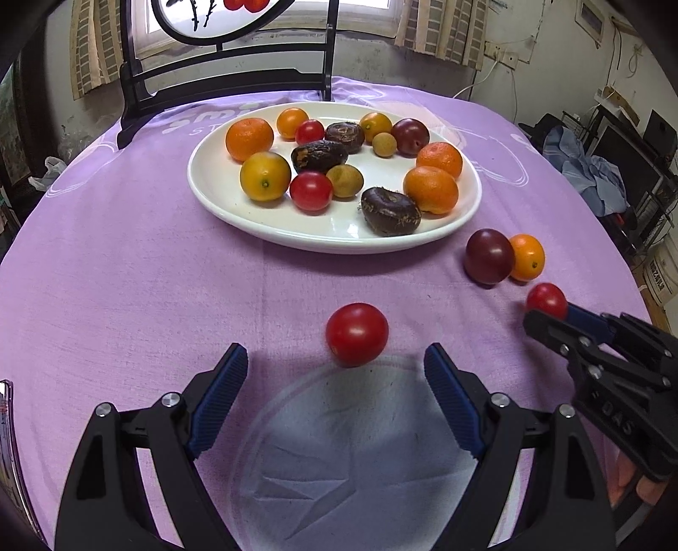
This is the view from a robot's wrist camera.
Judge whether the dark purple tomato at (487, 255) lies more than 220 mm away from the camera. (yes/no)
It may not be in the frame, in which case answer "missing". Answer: no
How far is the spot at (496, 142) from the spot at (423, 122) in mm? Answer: 134 mm
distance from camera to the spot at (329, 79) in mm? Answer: 297 mm
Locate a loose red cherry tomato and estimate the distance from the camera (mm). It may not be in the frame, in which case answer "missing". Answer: (357, 333), 117 mm
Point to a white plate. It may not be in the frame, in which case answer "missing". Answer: (339, 243)
